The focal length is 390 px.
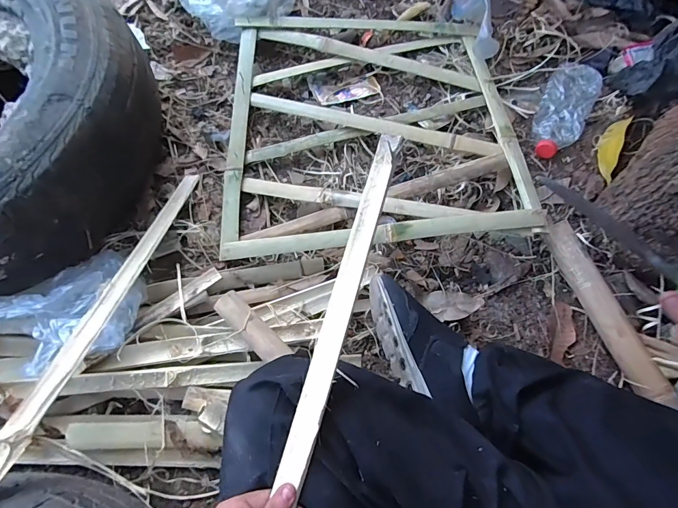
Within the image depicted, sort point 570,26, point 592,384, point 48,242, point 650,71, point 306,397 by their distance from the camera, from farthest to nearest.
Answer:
point 570,26, point 650,71, point 48,242, point 592,384, point 306,397

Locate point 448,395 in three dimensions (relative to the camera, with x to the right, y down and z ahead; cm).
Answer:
(14.1, 18.2, 49.4)

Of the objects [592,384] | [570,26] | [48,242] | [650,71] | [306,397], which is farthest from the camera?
[570,26]

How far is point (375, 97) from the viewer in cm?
76.7

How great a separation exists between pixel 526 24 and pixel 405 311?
67.4cm

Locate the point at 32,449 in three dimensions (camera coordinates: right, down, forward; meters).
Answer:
(-0.412, 0.263, 0.519)

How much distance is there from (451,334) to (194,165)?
0.521m

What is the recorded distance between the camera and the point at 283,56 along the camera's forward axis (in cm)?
81.5

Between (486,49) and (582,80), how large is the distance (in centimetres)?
19.1

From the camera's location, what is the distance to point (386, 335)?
0.514 m

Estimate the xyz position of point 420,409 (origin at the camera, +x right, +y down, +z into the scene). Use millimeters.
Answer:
(92, 176, 436)

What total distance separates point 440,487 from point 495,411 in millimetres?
134

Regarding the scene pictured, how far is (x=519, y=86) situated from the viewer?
2.541ft

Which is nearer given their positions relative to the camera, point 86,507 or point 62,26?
point 86,507

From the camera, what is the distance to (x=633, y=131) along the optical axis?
67.4 centimetres

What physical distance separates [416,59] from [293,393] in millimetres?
698

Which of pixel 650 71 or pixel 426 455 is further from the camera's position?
pixel 650 71

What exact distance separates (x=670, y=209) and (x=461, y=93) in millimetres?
407

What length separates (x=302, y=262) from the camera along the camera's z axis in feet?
2.067

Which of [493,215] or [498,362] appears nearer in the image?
[498,362]

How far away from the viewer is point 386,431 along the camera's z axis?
1.278 feet

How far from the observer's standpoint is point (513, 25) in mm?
763

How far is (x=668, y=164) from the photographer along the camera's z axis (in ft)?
1.579
